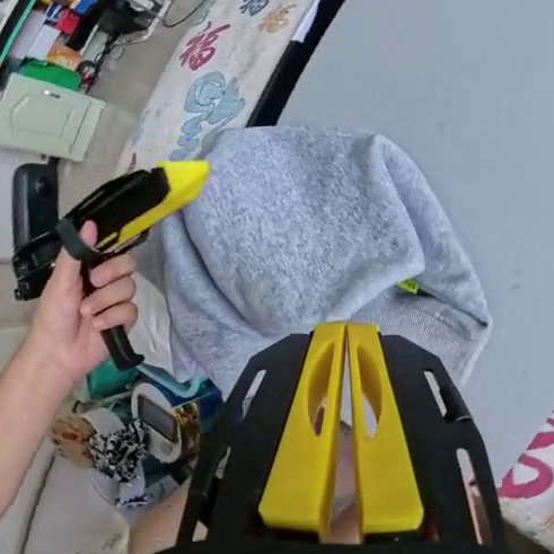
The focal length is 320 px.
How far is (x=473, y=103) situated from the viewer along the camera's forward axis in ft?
0.951

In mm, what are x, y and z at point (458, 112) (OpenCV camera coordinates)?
(192, -197, 298)

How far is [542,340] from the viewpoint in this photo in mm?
242

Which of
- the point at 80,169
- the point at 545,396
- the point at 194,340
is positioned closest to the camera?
the point at 545,396

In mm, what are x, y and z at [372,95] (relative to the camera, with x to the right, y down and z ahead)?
(106, -228, 351)

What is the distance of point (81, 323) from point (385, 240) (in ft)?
0.937

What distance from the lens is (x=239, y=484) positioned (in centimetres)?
6.1

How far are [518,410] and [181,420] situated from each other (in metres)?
0.839

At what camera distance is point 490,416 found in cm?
26.5

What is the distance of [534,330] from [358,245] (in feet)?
0.671

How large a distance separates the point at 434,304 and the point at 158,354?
0.743 meters

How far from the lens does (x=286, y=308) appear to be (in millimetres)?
308

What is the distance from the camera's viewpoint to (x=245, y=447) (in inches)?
2.75

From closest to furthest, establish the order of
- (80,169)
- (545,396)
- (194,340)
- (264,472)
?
1. (264,472)
2. (545,396)
3. (194,340)
4. (80,169)

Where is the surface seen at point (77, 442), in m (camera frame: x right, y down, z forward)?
(-0.728, 0.525, 0.909)

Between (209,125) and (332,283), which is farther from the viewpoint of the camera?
(209,125)

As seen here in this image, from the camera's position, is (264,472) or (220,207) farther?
(220,207)

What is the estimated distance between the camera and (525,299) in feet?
0.836

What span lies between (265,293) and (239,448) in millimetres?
249

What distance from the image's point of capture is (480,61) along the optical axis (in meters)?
0.287

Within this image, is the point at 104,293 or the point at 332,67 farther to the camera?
the point at 332,67

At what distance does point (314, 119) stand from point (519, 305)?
1.089 feet

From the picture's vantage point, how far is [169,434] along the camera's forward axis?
2.771 ft
